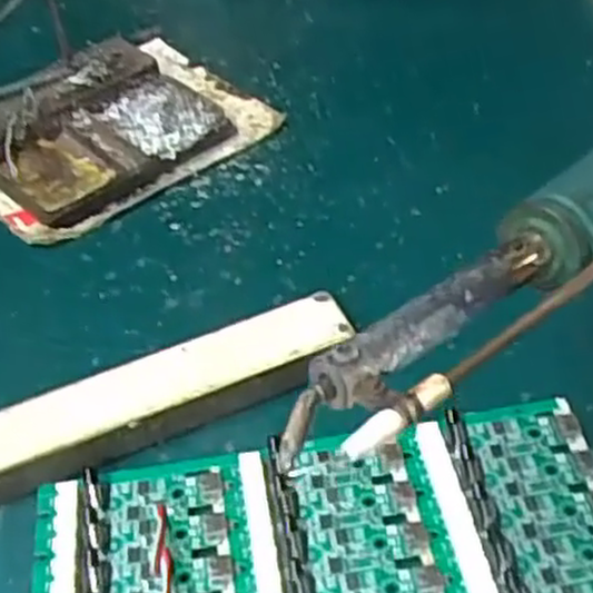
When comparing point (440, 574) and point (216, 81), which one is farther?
point (216, 81)

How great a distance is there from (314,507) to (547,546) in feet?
0.247

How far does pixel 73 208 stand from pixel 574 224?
0.769ft

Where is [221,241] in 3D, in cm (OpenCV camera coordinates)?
(-3.4, -2.5, 39.2)

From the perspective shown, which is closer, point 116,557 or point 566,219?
point 566,219

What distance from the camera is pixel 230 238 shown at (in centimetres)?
39.4

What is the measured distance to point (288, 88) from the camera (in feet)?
1.566

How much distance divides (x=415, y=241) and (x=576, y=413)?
11.1 centimetres

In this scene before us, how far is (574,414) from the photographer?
1.009 ft

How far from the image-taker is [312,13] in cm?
53.5

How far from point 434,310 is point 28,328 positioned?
20.5 cm

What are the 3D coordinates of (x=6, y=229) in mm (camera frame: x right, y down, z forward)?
(-136, -31, 403)

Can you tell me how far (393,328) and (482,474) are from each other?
0.344 feet

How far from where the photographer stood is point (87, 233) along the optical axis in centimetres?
39.6

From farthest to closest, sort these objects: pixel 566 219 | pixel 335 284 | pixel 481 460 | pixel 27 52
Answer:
1. pixel 27 52
2. pixel 335 284
3. pixel 481 460
4. pixel 566 219

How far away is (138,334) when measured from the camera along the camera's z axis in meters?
0.354

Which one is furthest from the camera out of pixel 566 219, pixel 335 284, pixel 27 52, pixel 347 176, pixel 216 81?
pixel 27 52

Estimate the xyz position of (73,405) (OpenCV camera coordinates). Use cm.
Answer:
(-7.9, 3.9, 30.4)

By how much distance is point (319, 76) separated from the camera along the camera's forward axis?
1.589ft

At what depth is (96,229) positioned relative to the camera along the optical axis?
1.309 ft

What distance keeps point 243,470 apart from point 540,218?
0.130m

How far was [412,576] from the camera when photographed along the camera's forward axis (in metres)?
0.265
